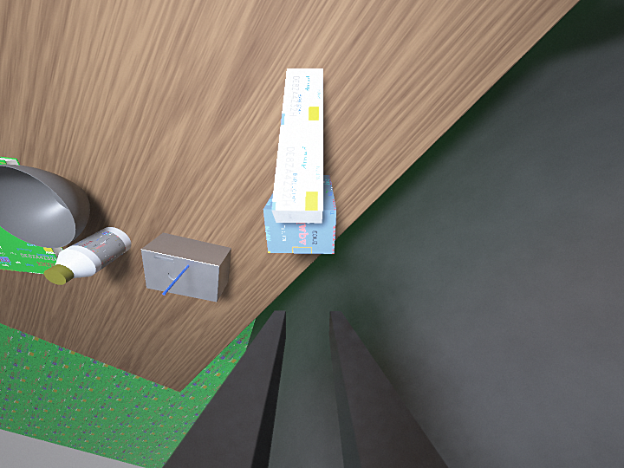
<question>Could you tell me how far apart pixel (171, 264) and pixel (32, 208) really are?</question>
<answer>249 millimetres</answer>
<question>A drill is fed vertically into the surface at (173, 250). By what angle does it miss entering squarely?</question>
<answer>90°</answer>
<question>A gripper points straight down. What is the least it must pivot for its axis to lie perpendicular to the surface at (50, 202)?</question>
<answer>46°</answer>
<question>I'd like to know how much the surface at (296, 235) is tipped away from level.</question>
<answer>0°</answer>
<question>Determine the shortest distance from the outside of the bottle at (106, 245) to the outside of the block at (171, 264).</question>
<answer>64 millimetres</answer>
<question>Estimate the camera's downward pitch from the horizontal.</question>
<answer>62°</answer>
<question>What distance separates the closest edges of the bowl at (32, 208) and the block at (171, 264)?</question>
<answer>91 millimetres</answer>
